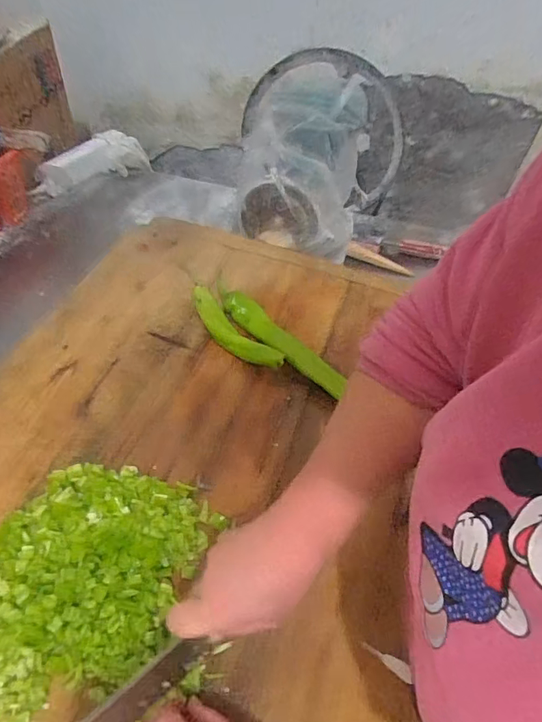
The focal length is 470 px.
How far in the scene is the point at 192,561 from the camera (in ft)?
1.520

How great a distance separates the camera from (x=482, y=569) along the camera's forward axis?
0.211 meters

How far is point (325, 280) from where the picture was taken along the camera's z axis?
77.1 cm

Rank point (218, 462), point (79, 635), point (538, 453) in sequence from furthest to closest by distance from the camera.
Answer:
1. point (218, 462)
2. point (79, 635)
3. point (538, 453)

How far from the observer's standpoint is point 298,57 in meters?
0.877

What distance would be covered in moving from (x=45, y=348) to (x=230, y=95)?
3.056ft

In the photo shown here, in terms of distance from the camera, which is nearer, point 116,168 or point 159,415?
point 159,415

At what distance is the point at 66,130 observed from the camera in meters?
1.015

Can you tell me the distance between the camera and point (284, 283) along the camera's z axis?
749mm

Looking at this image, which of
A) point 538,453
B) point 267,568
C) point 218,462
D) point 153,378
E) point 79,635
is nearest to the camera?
point 538,453

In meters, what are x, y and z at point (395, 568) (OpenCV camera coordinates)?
(0.117, 0.197, 0.444)

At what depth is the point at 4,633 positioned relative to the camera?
385 millimetres

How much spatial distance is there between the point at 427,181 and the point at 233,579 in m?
1.117

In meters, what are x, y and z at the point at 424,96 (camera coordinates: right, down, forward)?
(0.331, -0.572, 1.062)

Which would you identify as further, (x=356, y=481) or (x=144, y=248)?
(x=144, y=248)

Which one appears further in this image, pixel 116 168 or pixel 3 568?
pixel 116 168

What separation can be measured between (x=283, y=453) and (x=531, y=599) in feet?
1.275

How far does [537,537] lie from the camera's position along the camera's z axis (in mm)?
192

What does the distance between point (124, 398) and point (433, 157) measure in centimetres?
95.6

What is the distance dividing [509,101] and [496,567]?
1.124m

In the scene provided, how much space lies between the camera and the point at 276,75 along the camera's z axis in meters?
0.900

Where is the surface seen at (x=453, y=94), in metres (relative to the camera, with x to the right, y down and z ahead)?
(0.393, -0.574, 1.062)

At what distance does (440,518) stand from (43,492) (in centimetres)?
41.4
